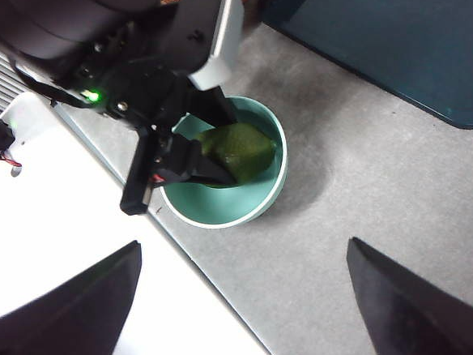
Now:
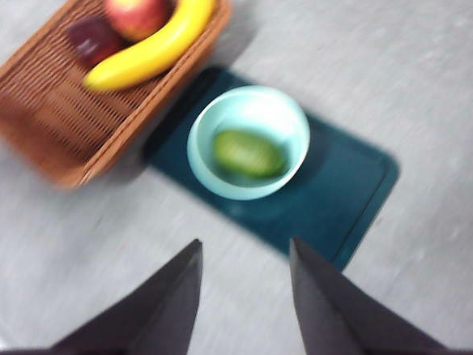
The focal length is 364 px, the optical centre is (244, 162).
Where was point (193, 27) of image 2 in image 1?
out of view
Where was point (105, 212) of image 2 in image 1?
hidden
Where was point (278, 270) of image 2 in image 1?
[409, 117]
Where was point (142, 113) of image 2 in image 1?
out of view
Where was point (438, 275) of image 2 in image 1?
out of view
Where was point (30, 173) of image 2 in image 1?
hidden
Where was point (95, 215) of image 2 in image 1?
hidden
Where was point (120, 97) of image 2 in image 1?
out of view
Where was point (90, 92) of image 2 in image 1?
out of view
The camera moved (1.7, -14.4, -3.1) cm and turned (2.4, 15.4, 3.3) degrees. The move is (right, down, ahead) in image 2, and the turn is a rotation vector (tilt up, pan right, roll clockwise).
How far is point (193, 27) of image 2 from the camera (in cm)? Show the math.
In image 1: out of view, so can't triangulate
Estimated depth ≈ 41.4 cm
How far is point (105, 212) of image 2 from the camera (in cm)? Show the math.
In image 1: hidden, so can't triangulate
Estimated depth ≈ 42.6 cm
